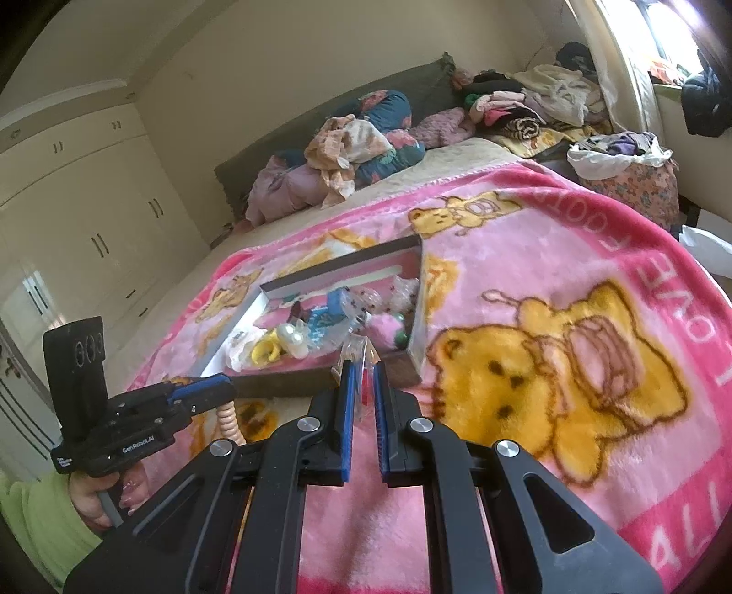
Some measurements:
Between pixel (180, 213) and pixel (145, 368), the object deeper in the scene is pixel (180, 213).
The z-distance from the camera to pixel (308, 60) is 5.3 ft.
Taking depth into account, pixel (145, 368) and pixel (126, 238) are 7.5 ft apart.
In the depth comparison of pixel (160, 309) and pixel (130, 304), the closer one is pixel (160, 309).
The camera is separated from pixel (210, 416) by 1.0 ft.
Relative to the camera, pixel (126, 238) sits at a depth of 6.2 ft.
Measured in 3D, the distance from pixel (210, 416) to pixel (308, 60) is 8.1 ft.
